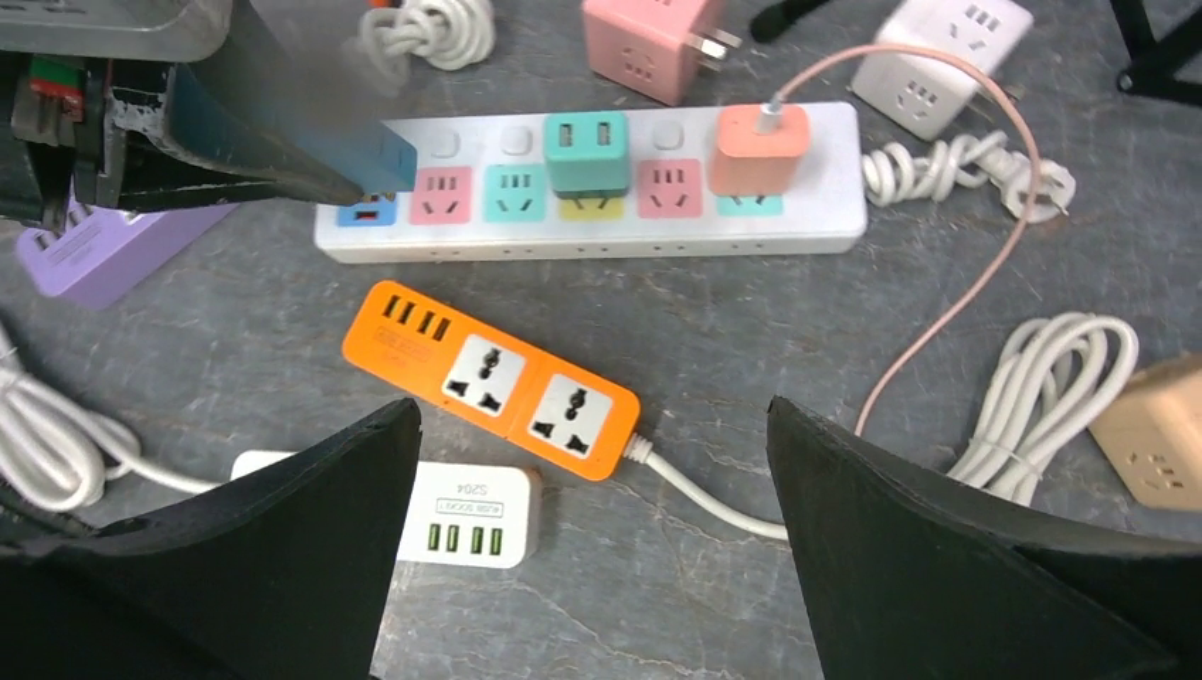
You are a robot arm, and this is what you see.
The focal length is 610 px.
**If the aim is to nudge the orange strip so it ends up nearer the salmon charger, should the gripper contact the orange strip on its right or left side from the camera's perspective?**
left

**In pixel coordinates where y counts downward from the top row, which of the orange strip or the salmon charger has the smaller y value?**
the salmon charger

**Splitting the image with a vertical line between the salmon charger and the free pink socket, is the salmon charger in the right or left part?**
right

